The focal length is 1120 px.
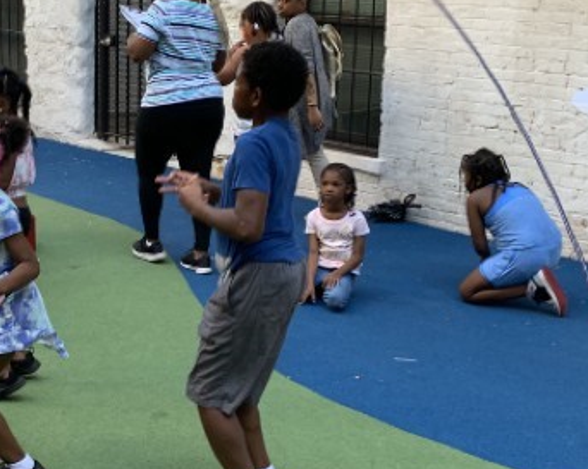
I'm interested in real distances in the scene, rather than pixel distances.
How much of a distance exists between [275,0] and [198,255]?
8.06ft

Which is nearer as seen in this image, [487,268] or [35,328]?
[35,328]

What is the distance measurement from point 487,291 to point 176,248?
7.17 ft

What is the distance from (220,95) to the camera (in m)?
7.04

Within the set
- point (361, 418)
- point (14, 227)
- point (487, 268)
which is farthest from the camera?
point (487, 268)

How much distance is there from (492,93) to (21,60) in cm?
617

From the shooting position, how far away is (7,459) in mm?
3970

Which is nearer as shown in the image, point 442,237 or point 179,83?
point 179,83

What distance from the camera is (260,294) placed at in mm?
3569

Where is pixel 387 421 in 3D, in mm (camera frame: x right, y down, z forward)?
(404, 811, 4936)

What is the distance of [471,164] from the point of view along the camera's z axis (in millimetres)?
6786

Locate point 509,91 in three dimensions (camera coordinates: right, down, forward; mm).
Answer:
(1457, -968, 7633)

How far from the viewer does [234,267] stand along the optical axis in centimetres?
359

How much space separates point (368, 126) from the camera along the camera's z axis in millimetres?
8919

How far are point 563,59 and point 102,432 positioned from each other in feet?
13.8

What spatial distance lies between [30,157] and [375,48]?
3.65m

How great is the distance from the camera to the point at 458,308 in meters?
6.59

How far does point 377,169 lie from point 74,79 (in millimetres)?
4101

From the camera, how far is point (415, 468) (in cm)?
447

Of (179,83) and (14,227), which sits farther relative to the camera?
(179,83)

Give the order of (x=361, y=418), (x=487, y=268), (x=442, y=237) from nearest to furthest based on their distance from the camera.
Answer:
(x=361, y=418) → (x=487, y=268) → (x=442, y=237)

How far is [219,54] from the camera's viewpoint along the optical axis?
278 inches

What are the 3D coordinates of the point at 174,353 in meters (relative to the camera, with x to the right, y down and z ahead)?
(-0.60, 0.59, 5.62)
